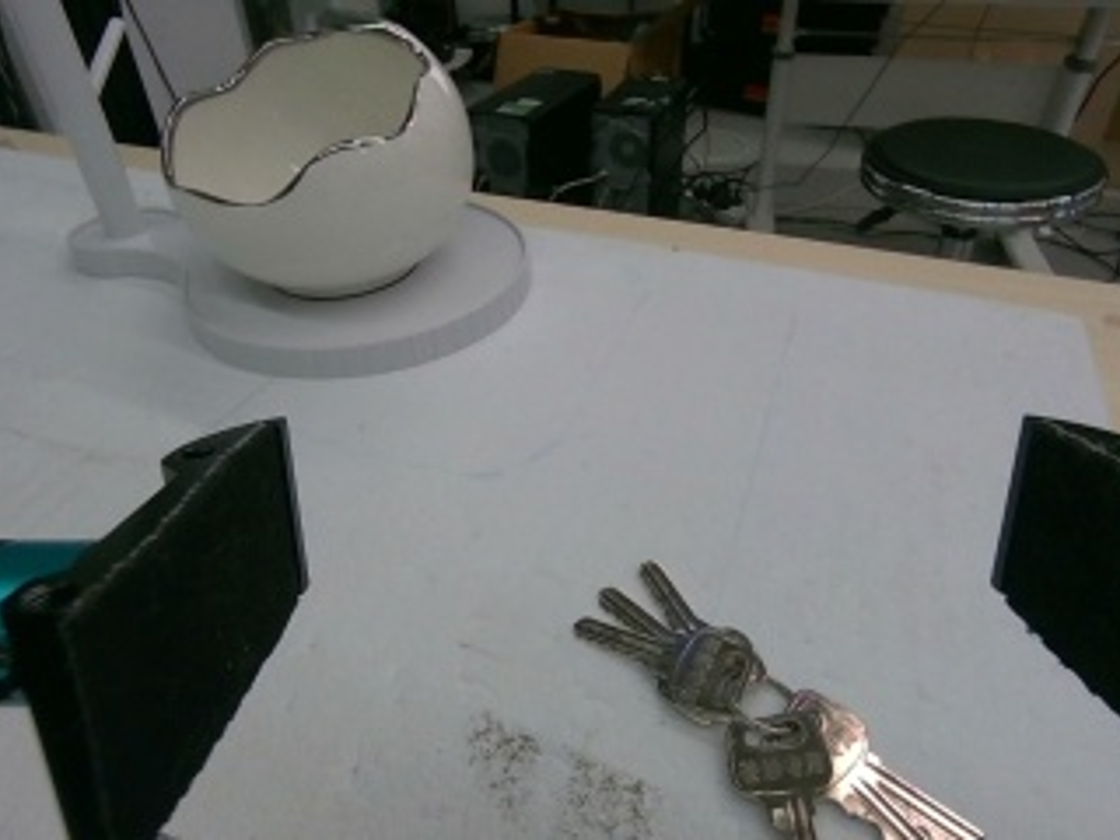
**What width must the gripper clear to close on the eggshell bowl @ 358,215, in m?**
Around 0.120 m, I'd say.

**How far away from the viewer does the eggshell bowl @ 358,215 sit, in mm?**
I'd say 302 mm.

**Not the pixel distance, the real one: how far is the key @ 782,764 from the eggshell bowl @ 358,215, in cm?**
approx 24.3 cm

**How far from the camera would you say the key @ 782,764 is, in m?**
Somewhere near 0.185 m.

